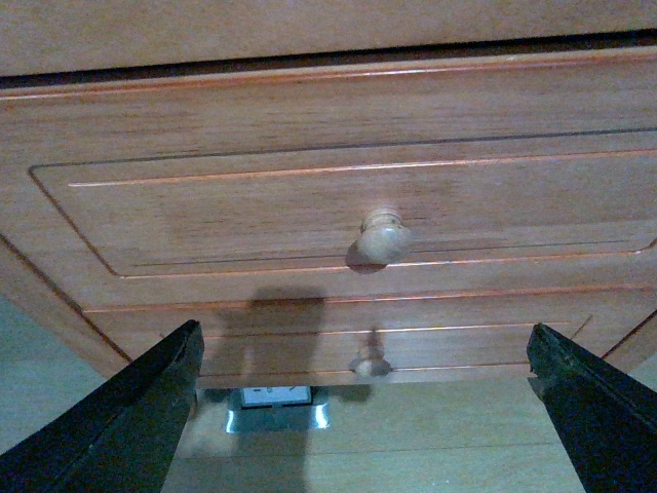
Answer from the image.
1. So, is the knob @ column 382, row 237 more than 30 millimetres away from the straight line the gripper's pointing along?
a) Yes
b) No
b)
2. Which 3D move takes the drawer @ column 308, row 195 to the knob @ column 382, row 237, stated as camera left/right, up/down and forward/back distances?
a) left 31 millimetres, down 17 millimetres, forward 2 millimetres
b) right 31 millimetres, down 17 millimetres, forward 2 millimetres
b)
